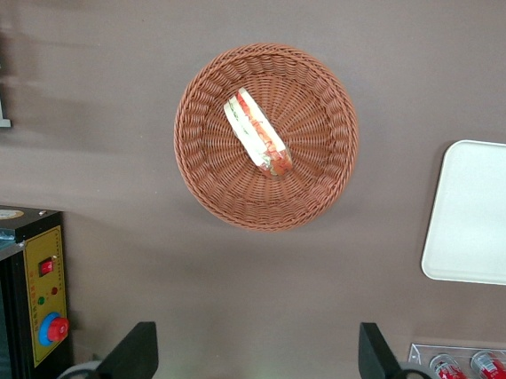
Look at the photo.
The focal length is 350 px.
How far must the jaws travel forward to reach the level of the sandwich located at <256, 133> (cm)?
36
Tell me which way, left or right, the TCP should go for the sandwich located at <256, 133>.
left
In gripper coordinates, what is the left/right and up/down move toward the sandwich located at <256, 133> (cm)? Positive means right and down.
[-3, -12]
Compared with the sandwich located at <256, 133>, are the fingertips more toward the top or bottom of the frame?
bottom
